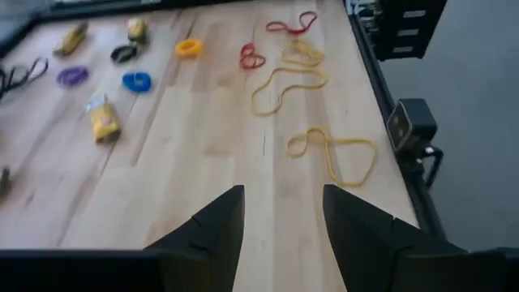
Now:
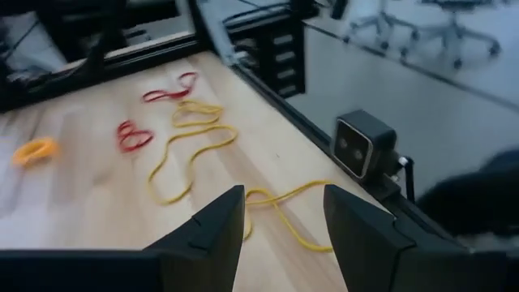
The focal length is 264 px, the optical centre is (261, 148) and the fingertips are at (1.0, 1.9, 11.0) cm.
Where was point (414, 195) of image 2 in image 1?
[433, 181]
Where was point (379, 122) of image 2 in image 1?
[429, 115]
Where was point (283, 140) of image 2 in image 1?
[357, 100]
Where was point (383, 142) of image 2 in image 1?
[422, 130]
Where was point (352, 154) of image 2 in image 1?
[397, 130]
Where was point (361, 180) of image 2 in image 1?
[395, 152]
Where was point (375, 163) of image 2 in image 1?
[411, 144]
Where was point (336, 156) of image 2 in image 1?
[388, 126]
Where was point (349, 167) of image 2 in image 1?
[393, 139]
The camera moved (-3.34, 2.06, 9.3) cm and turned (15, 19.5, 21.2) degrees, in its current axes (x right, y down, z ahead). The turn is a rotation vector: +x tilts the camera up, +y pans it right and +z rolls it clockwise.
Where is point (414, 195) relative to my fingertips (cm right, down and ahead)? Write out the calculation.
In image 1: (433, 181)
Lens distortion: small
Without the rotation = (433, 181) rotated by (-15, -19.5, -21.2) degrees = (342, 200)
Parallax in x = 342 - 414 = -72 px
Pixels from centre = 342 - 261 = 81 px
Depth = (focal length * move right - pixels from centre * move ahead) / parallax = (264 * (-3.34) - 81 * 9.3) / (-72) = (-881.76 - 753.3) / (-72) = -1635.06 / (-72) = 22.7 cm
Right of the camera: about 13.3 cm
Down from the camera: about 4.1 cm
From the fingertips = (right, down, depth) - fingertips = (13.3, 4.1, 22.7) - (1.0, 1.9, 11.0) = (12.3, 2.2, 11.7) cm
If I closed now, would that point be between the fingertips? no
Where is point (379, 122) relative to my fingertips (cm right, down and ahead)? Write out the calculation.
In image 1: (429, 115)
Lens distortion: small
Without the rotation = (429, 115) rotated by (-15, -19.5, -21.2) degrees = (314, 148)
Parallax in x = 314 - 379 = -65 px
Pixels from centre = 314 - 261 = 53 px
Depth = (focal length * move right - pixels from centre * move ahead) / parallax = (264 * (-3.34) - 53 * 9.3) / (-65) = (-881.76 - 492.9) / (-65) = -1374.66 / (-65) = 21.1 cm
Right of the camera = (x - centre x) * depth / focal length = (379 - 261) * 21.1 / 264 = 9.4 cm
Down from the camera = (y - centre y) * depth / focal length = (122 - 148) * 21.1 / 264 = -2.1 cm
From the fingertips = (right, down, depth) - fingertips = (9.4, -2.1, 21.1) - (1.0, 1.9, 11.0) = (8.4, -4.0, 10.1) cm
If I closed now, would that point be between the fingertips? no
